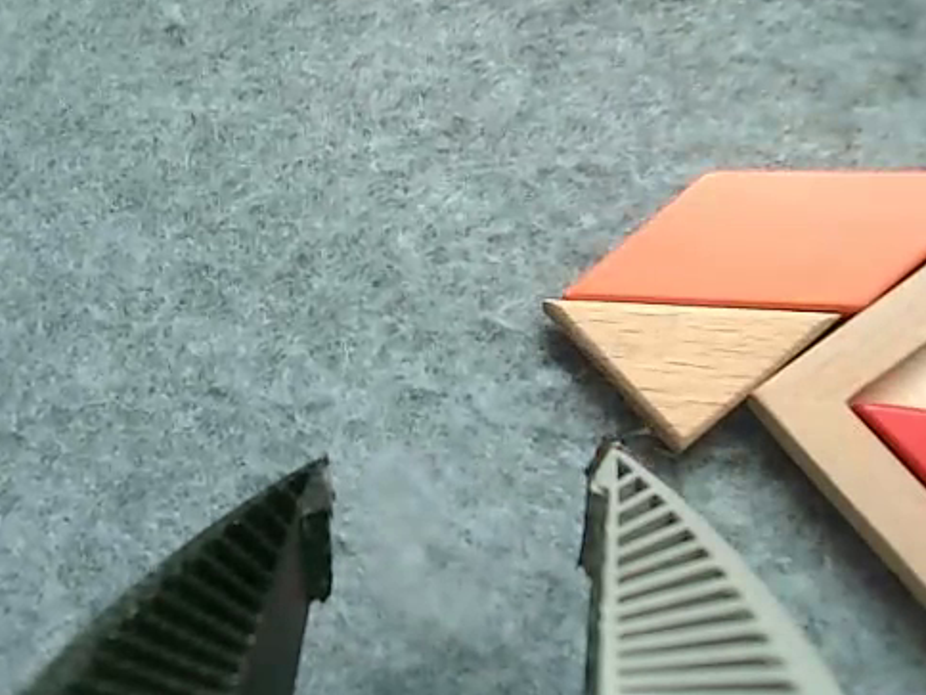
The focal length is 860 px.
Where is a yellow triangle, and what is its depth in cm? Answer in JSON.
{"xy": [682, 362], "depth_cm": 14.2}
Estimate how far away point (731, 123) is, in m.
0.163
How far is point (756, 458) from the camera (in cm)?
14.6
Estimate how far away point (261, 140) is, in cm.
18.6
